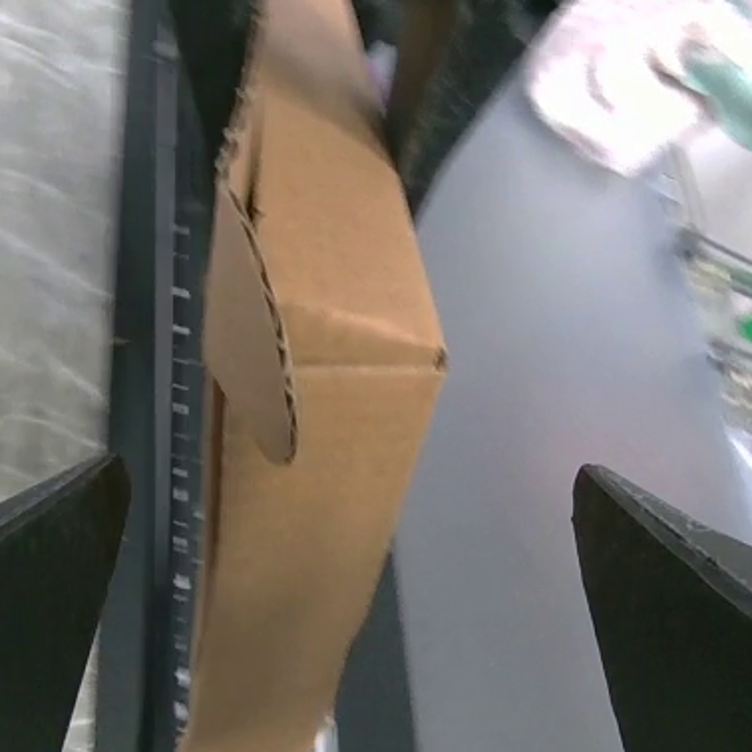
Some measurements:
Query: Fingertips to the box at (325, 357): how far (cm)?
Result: 4.9 cm.
